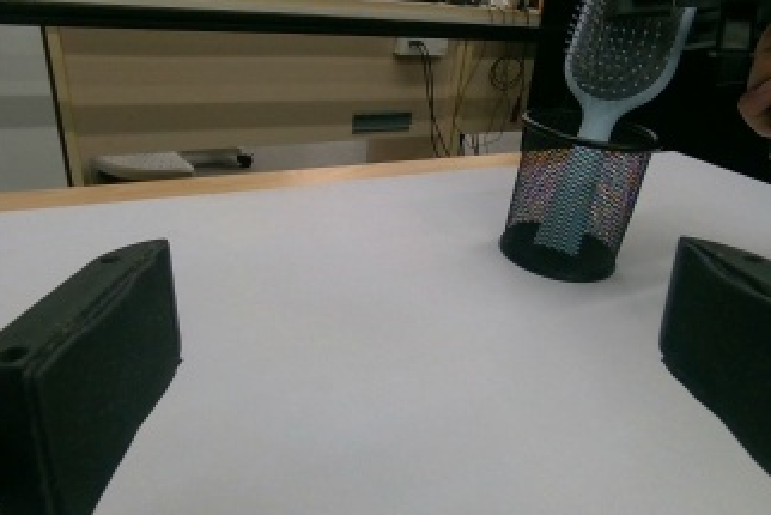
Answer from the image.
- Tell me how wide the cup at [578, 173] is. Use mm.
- around 74 mm
